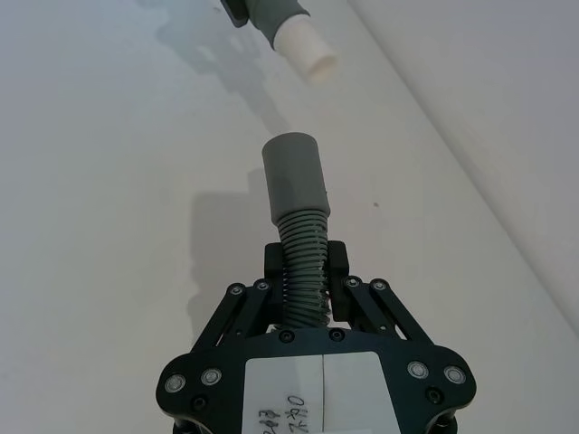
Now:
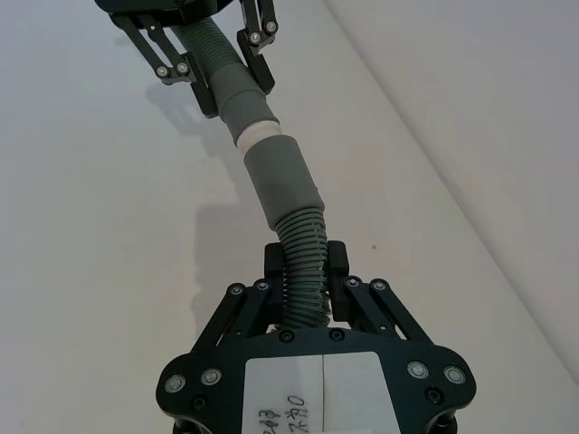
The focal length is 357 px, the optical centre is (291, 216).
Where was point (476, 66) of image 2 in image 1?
[482, 19]
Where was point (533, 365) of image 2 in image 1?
[540, 322]
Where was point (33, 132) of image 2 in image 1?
[17, 84]
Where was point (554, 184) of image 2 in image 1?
[562, 140]
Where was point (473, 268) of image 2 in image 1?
[479, 226]
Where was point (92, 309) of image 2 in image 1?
[87, 263]
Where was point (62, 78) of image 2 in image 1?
[46, 28]
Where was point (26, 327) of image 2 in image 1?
[18, 281]
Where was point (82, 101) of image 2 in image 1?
[69, 53]
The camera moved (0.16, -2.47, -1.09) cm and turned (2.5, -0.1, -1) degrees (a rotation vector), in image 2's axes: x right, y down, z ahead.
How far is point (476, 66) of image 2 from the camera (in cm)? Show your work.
In image 1: (482, 19)
Lens distortion: small
Without the rotation = (482, 19) rotated by (-2.5, 0.1, 1) degrees = (482, 42)
Shift in y = 42 − 66 = -24 px
Pixels from centre = 42 − 216 = -174 px
Depth = (focal length × move down − pixels from centre × move ahead) / shift = (357 × (-2.47) − (-174) × (-1.09)) / (-24) = (-881.79 − 189.66) / (-24) = -1071.45 / (-24) = 44.6 cm
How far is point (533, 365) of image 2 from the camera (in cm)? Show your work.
In image 1: (540, 322)
Lens distortion: small
Without the rotation = (540, 322) rotated by (-2.5, 0.1, 1) degrees = (542, 344)
Shift in y = 344 − 365 = -21 px
Pixels from centre = 344 − 216 = 128 px
Depth = (focal length × move down − pixels from centre × move ahead) / shift = (357 × (-2.47) − 128 × (-1.09)) / (-21) = (-881.79 − (-139.52)) / (-21) = -742.27 / (-21) = 35.3 cm
